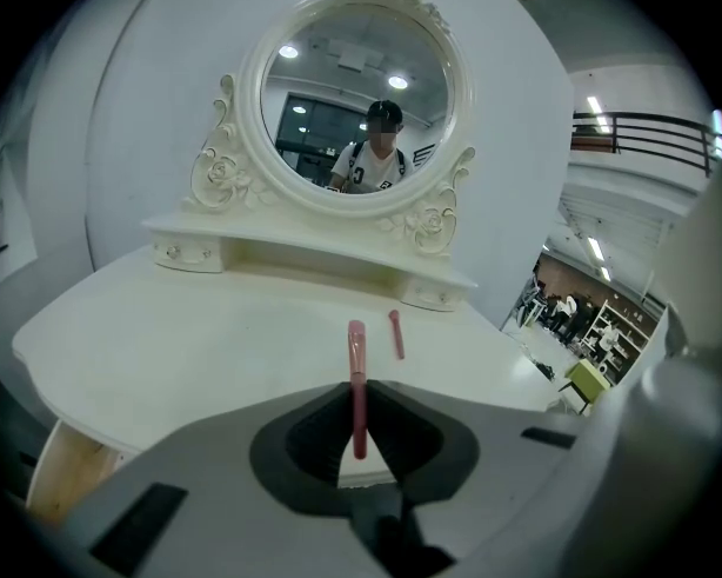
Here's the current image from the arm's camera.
Camera-to-point (434,292) range? Tell me briefly.
The depth is 38.6 cm.
Camera-to-point (216,180) range? Tell me briefly.
The depth is 28.2 cm.
Camera-to-cream dressing table at (195,346) range? Tell me briefly.
The depth is 14.8 cm.
Camera-to-point (234,231) range? Tell me briefly.
The depth is 25.6 cm.
Camera-to-point (355,338) range? Tell me briefly.
The depth is 14.9 cm.
Camera-to-point (468,201) range? Tell me briefly.
The depth is 43.3 cm.
For this image, determine the depth of point (225,380). Tell me briefly.
Maybe 13.2 cm.
